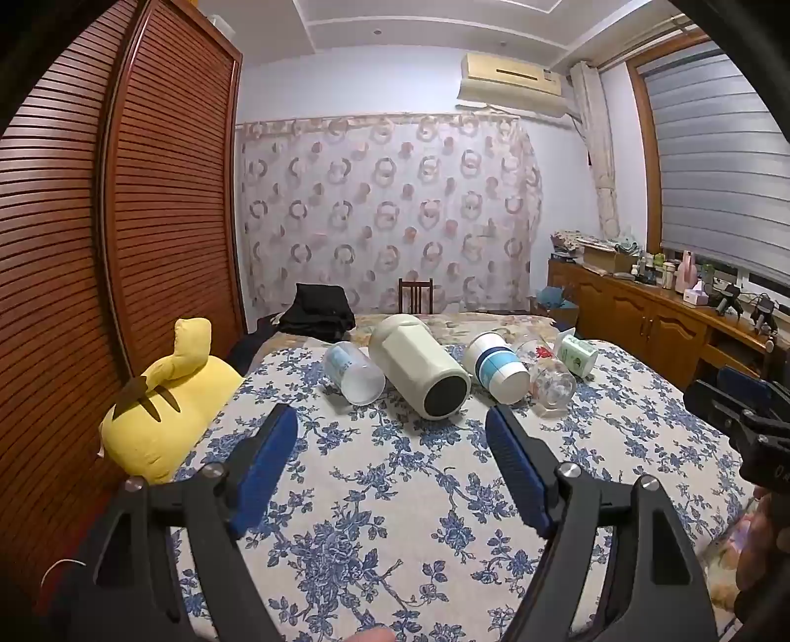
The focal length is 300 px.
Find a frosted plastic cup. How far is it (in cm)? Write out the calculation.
Pixel: (353, 373)
Edge pixels: (337, 387), (370, 359)
Size in the image = sqrt((370 - 337)**2 + (387 - 359)**2) = 43 px
Physical size ~ 5.3 cm
Depth = focal length * physical size / size in the image = 300 * 5.3 / 43 = 37.0 cm
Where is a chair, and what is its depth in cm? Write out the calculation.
Pixel: (416, 295)
Edge pixels: (398, 296), (433, 297)
Size in the image = sqrt((433 - 398)**2 + (297 - 296)**2) = 35 px
Physical size ~ 25.8 cm
Depth = focal length * physical size / size in the image = 300 * 25.8 / 35 = 221.1 cm
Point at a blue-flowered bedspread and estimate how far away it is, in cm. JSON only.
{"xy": [395, 494], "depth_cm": 22.8}
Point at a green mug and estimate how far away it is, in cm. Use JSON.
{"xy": [578, 356], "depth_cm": 38.6}
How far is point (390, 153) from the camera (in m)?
1.89
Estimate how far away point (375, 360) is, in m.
0.39
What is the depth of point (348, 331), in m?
1.37
